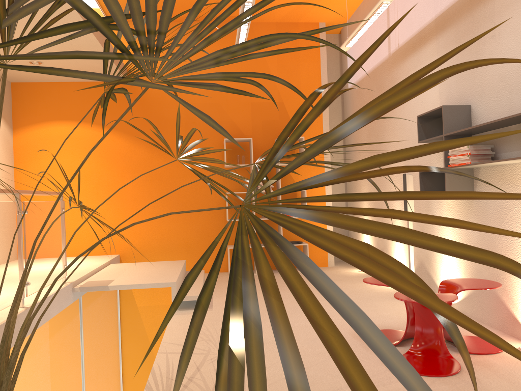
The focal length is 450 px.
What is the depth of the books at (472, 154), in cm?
359.9
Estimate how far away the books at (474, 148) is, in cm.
360.4
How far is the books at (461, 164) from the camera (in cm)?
359.9
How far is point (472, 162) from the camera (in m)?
3.598
